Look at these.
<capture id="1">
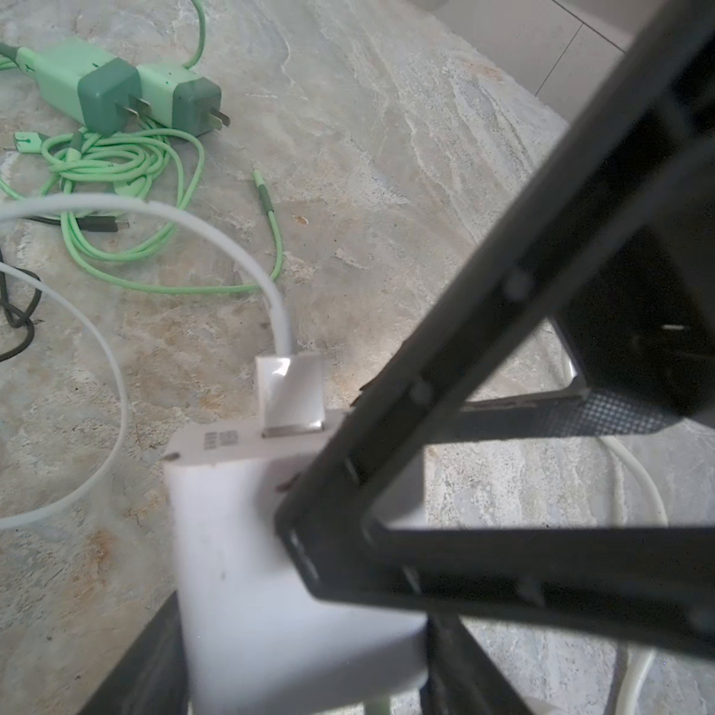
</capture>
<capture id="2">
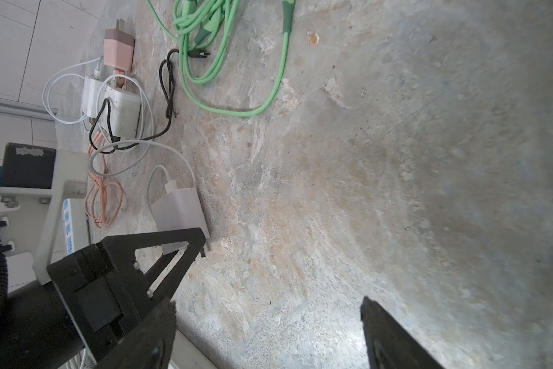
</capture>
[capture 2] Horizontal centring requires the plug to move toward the right.
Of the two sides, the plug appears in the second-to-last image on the left.
